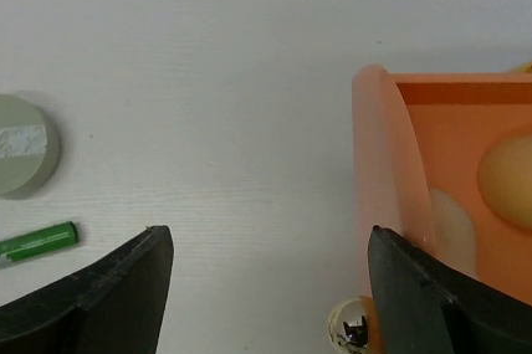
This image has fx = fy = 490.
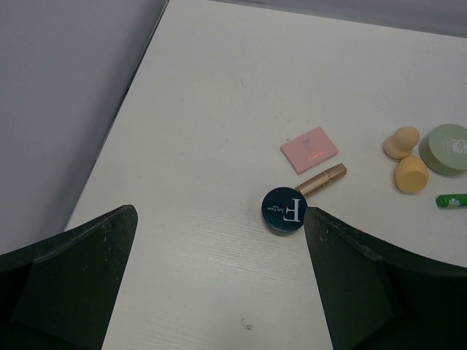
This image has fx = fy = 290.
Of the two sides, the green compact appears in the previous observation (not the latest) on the left.
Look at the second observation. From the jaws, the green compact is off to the right as seen in the photo.
